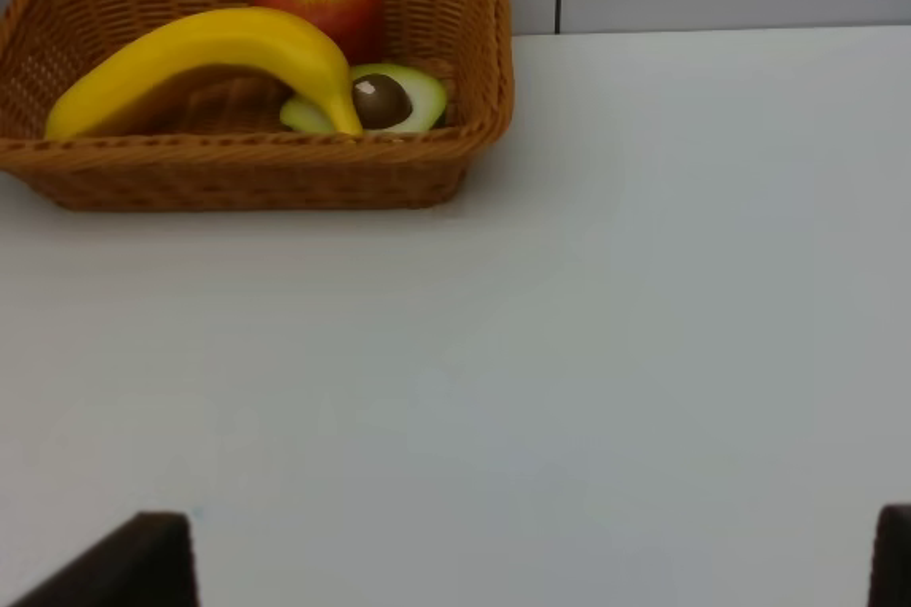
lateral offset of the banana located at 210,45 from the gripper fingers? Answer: My estimate is 154 millimeters to the left.
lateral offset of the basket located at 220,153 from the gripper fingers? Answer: My estimate is 136 millimeters to the left.
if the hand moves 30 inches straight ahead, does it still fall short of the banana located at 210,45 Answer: No.
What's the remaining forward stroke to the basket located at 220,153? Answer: 342 millimeters forward.
